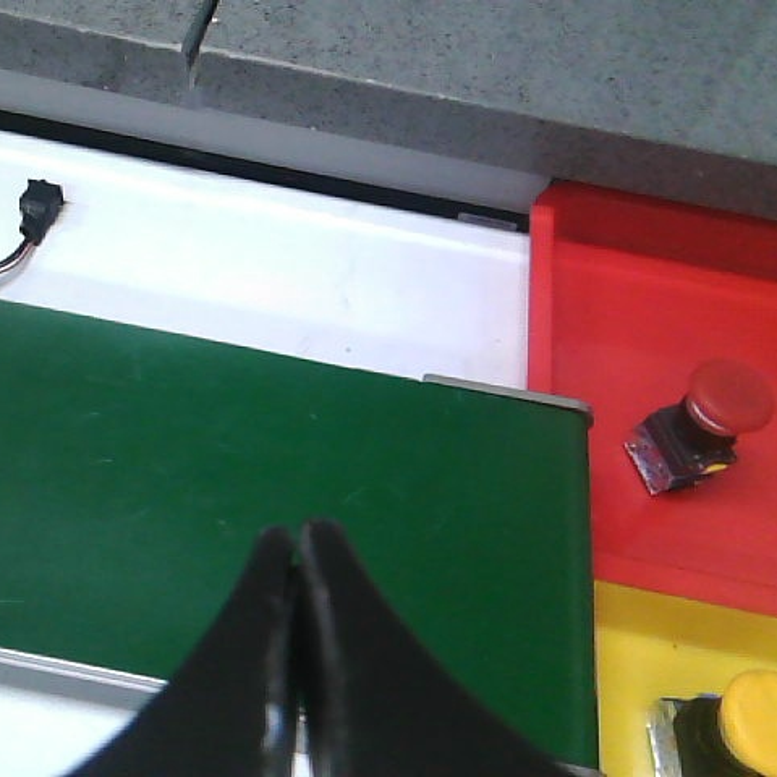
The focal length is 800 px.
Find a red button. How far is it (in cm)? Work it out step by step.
Position in the image: (729, 403)
Edges: (726, 436), (736, 362)
Apparent span = √((736 - 726)² + (436 - 362)²) = 75 px
Actual span ≈ 3.7 cm
Distance = focal length · actual span / apparent span = 800 · 3.7 / 75 = 39.5 cm
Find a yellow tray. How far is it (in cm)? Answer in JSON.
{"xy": [664, 646], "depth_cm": 37.7}
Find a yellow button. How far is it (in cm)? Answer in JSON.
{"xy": [766, 711], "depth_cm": 29.2}
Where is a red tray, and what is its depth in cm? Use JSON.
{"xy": [646, 287], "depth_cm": 50.0}
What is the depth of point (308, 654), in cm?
8.8
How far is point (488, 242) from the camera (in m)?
0.51
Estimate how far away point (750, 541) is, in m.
0.41
